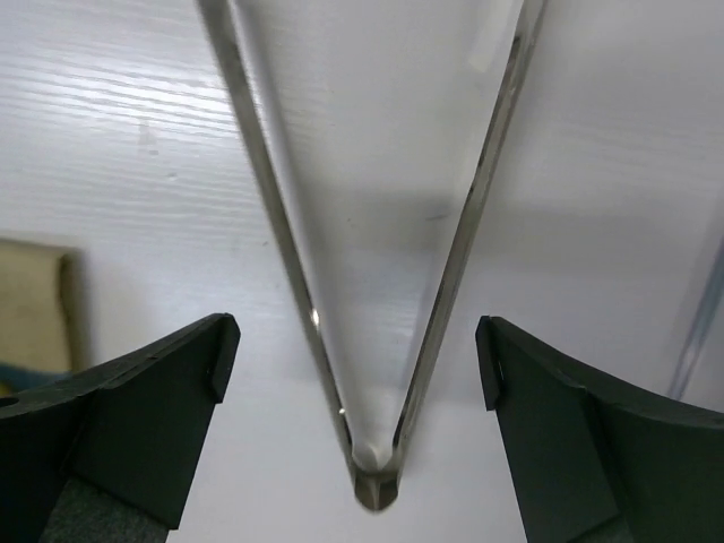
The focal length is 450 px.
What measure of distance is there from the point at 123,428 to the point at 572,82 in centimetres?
17.5

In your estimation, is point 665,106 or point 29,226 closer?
point 665,106

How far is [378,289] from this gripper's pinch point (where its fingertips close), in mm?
43

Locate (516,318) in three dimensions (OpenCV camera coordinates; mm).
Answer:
(63, 22, 194)

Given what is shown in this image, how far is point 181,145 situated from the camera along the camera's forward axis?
17.1 cm

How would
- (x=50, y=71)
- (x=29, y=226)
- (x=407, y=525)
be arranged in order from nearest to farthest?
(x=50, y=71) → (x=29, y=226) → (x=407, y=525)

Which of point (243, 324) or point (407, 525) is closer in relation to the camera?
point (243, 324)

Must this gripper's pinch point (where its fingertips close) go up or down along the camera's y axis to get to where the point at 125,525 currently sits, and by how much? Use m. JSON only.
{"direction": "down", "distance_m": 0.034}

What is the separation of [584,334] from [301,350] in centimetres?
12.6

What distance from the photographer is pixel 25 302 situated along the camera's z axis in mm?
185

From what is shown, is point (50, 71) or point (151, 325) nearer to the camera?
point (50, 71)

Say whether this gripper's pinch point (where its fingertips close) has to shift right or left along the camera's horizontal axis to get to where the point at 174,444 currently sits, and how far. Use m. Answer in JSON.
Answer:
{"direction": "left", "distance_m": 0.044}

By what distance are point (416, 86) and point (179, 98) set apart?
0.292ft

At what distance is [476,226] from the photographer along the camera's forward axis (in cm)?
18.0

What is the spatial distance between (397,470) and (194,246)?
146mm

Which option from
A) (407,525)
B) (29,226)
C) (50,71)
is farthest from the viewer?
(407,525)

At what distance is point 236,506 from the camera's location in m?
0.234

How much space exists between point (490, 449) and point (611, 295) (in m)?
0.094

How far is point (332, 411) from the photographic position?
0.212 m

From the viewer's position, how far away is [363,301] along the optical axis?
192 millimetres

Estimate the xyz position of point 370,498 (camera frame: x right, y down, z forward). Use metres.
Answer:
(-0.001, 0.120, 0.230)

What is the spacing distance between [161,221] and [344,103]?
0.089 metres

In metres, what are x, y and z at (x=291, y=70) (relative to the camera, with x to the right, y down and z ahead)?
(-0.030, -0.072, 0.162)

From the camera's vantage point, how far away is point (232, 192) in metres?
0.177

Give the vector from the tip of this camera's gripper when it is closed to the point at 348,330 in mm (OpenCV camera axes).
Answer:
(-4, 9, 48)

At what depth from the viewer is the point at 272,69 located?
162 mm

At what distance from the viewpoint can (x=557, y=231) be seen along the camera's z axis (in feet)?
0.591
